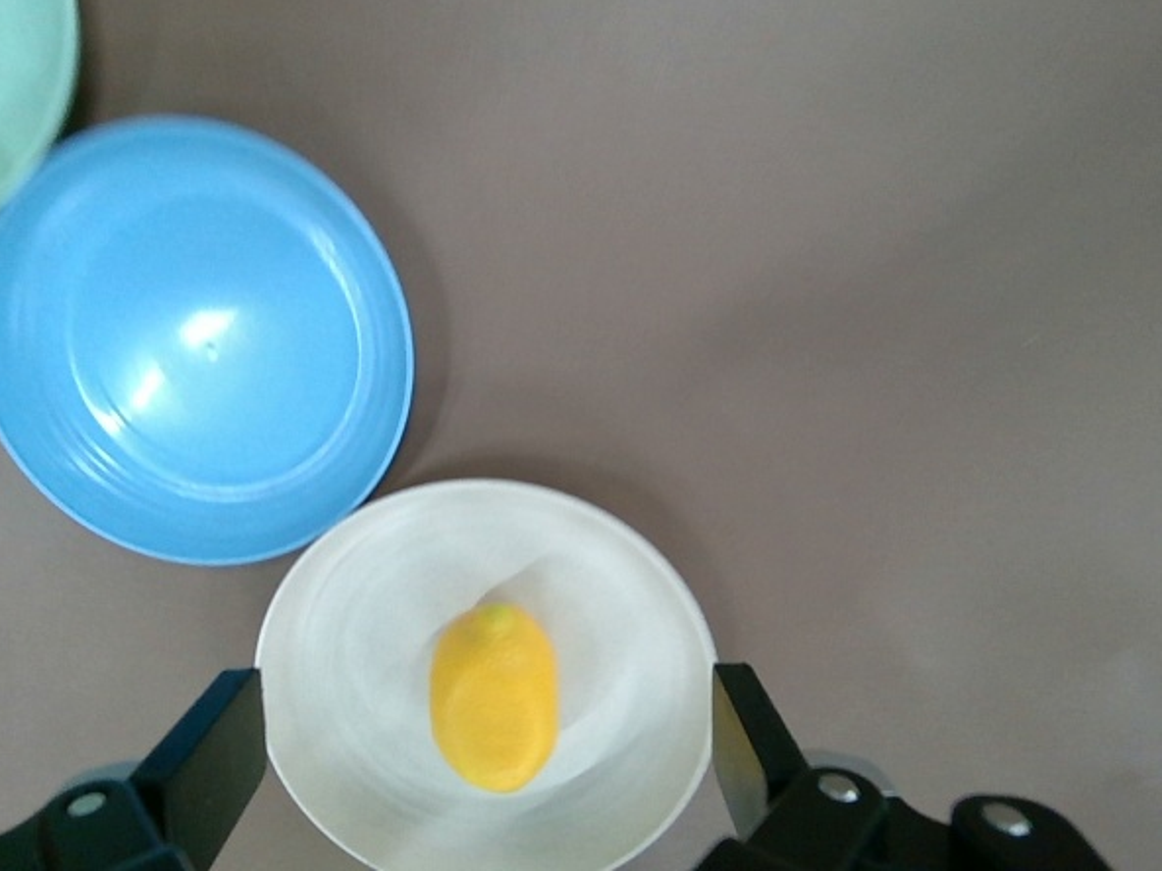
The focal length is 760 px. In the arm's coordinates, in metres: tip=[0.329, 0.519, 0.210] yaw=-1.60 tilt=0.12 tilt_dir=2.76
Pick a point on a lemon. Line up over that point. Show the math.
Lemon: at (493, 695)
Spot straight below the gripper: (529, 431)
Error right in the image ≈ -0.013 m
Error up in the image ≈ -0.100 m
Image right, in the arm's axes = (cos(yaw), sin(yaw)) = (cos(-1.60), sin(-1.60)) = (-0.029, -1.000)
Image up, in the arm's axes = (-sin(yaw), cos(yaw)) = (1.000, -0.029)
Move = error right × image right + error up × image up = -0.013 × (-0.029, -1.000) + (-0.100) × (1.000, -0.029) = (-0.100, 0.016) m
Target = tip + move = (0.329, 0.519) + (-0.100, 0.016) = (0.229, 0.535) m
Length of the move = √((-0.100)² + 0.016²) = 0.101 m
Lined up before the move (within 0.02 m)? 0.101 ≥ 0.02, so no
